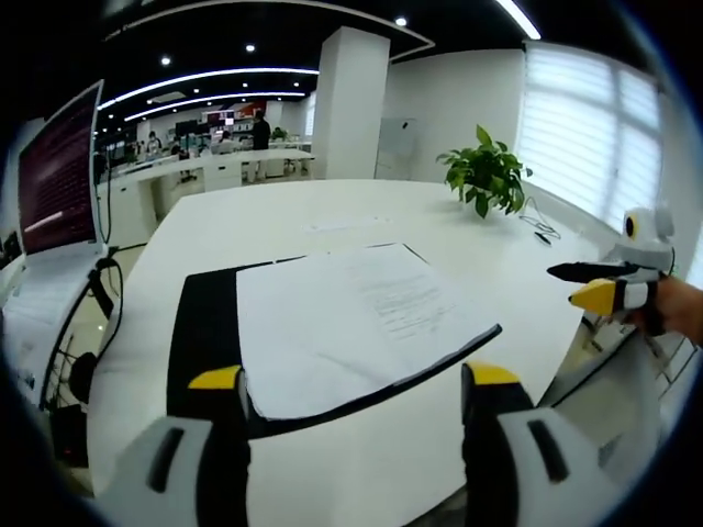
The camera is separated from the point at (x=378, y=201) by 86cm.
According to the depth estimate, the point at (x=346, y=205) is 78cm from the camera.
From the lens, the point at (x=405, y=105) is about 298cm away.
